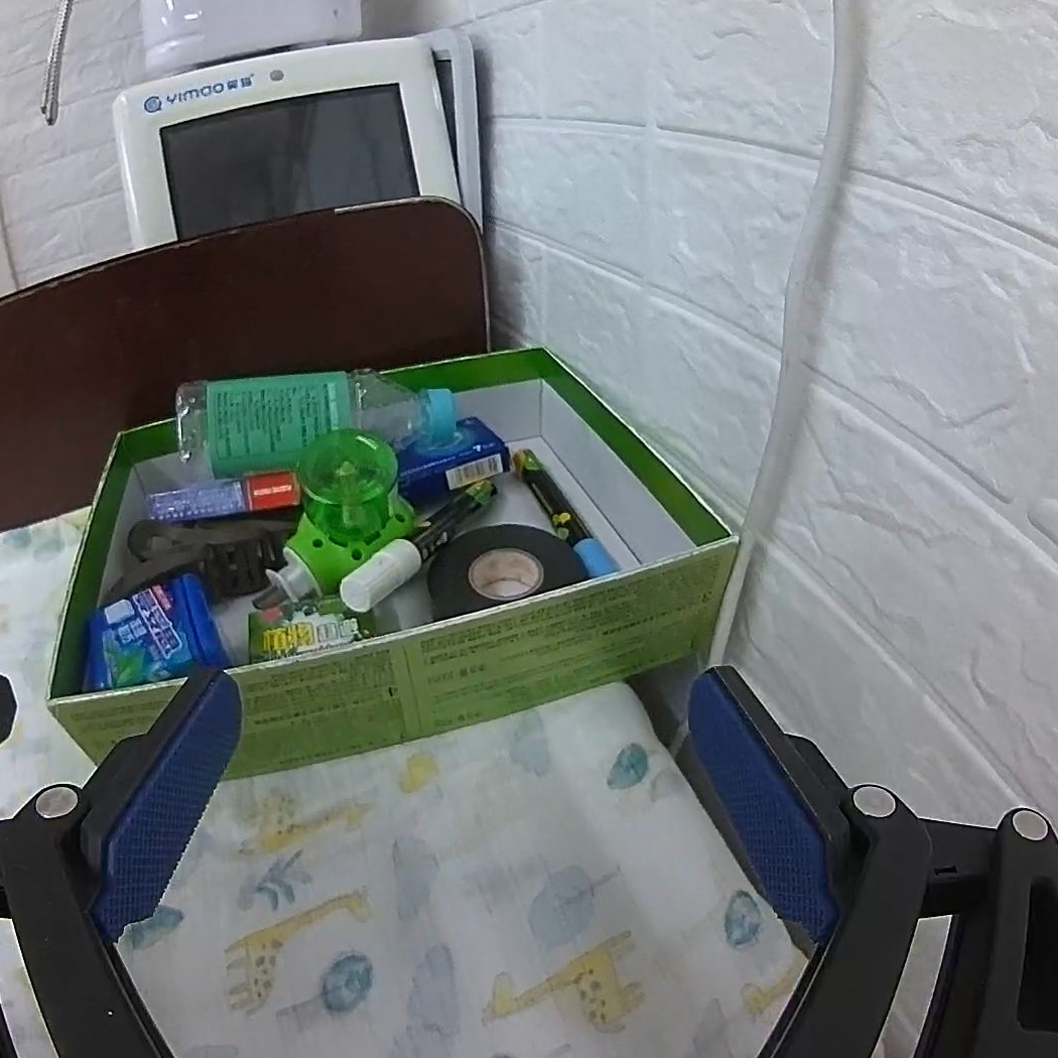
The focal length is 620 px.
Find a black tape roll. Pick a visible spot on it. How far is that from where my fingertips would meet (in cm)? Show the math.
Where the fingertips would meet: pixel (474, 673), depth ≈ 12.9 cm
Black tape roll: pixel (491, 565), depth ≈ 29.0 cm
Ahead = object depth - fingertip depth = 29.0 - 12.9 = 16.1 cm
Right of the fingertips ≈ 0.9 cm
Down from the fingertips ≈ -0.7 cm
Straight-line distance = √(ahead² + right² + down²) = √(16.1² + 0.9² + (-0.7)²) = 16.1 cm
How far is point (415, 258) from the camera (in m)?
0.347
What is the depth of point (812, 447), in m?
0.197
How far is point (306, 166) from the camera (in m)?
0.338
